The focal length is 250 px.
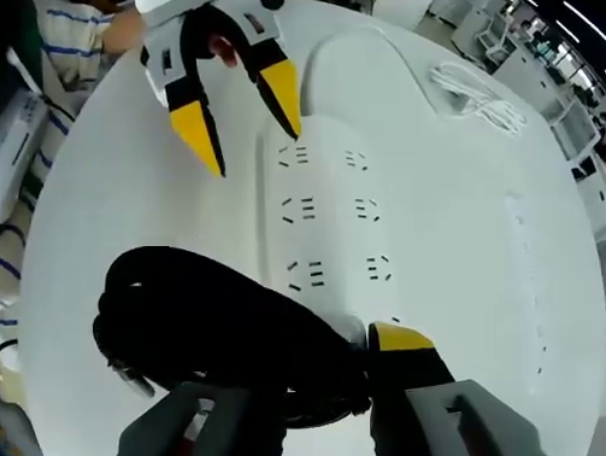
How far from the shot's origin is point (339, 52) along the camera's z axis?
319mm

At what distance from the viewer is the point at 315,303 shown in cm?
16.1

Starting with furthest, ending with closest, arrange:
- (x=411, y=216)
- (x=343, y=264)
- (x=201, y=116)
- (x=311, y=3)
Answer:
(x=311, y=3) > (x=411, y=216) > (x=343, y=264) > (x=201, y=116)

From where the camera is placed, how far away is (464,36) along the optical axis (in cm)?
216.9

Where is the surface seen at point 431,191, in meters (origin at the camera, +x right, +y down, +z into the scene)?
(0.148, -0.042, 0.266)

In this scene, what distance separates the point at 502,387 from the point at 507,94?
711 mm

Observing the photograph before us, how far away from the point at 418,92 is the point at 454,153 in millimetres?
117

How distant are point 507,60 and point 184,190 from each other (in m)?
3.118

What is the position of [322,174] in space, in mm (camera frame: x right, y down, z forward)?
(15, -42, 195)

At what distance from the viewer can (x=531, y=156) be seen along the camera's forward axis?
1.232 ft

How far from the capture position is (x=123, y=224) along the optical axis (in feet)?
0.552

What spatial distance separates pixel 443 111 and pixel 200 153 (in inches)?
14.18

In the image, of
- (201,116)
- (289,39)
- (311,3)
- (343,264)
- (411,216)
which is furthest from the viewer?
(311,3)

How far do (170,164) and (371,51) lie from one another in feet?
1.191

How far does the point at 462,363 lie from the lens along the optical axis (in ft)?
0.651

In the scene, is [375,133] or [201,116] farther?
[375,133]

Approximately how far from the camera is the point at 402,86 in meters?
0.320

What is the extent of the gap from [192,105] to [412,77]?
1.206ft

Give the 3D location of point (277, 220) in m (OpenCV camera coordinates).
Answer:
(-0.019, -0.006, 0.189)

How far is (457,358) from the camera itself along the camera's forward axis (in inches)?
7.84

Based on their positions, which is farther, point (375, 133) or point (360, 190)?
point (375, 133)

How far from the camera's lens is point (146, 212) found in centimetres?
17.7
